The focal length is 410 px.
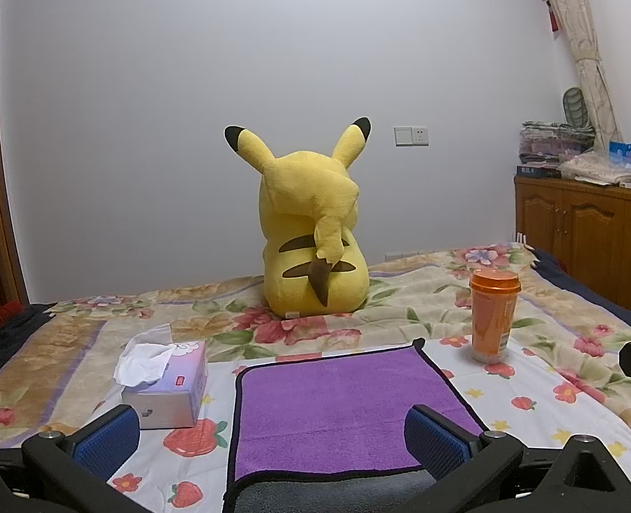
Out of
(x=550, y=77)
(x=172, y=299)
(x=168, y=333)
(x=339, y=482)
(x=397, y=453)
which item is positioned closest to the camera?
(x=339, y=482)

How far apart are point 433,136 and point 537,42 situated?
0.938 meters

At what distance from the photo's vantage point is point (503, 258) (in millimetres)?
1171

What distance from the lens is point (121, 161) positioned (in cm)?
169.7

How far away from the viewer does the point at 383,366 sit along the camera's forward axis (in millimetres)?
599

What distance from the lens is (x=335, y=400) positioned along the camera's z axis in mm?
514

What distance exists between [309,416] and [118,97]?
5.659ft

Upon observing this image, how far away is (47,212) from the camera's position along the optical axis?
5.495 feet

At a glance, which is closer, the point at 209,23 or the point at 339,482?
the point at 339,482

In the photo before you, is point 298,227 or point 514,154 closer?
point 298,227

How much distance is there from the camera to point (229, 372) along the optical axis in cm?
61.1

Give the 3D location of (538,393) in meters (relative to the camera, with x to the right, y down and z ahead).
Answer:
(0.314, 0.176, 0.488)

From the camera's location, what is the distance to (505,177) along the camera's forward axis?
199.8 cm

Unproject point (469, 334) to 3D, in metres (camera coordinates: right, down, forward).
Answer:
(0.294, 0.139, 0.735)

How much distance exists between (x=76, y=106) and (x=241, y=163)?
846mm

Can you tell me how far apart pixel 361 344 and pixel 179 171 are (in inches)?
52.90

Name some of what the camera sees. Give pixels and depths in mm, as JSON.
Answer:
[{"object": "yellow plush toy", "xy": [310, 240], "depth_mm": 872}, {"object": "tissue box", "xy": [166, 384], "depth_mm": 462}, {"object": "purple towel", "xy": [338, 406], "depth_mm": 498}, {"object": "orange cup", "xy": [493, 318], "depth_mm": 572}, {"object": "grey underside", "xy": [327, 495], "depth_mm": 314}]

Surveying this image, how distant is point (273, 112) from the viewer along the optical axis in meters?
1.776
